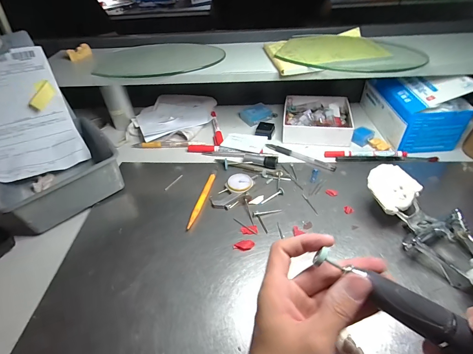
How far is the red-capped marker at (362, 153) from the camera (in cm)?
48.8
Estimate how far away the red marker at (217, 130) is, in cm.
56.7
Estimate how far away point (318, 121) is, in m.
0.53
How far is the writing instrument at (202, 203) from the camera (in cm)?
42.2
